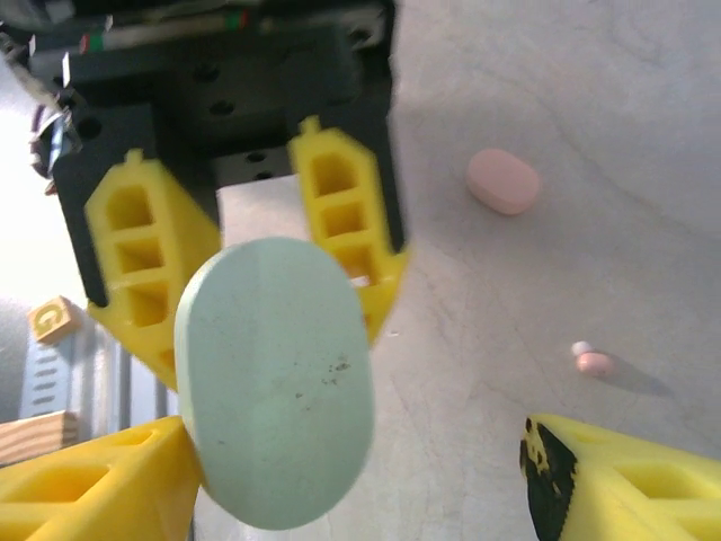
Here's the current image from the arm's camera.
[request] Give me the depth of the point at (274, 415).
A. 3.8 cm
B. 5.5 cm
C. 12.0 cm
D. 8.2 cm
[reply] D. 8.2 cm
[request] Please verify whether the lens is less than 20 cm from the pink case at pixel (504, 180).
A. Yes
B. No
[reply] B. No
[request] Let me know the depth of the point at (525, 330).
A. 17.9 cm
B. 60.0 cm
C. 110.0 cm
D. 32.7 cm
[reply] D. 32.7 cm
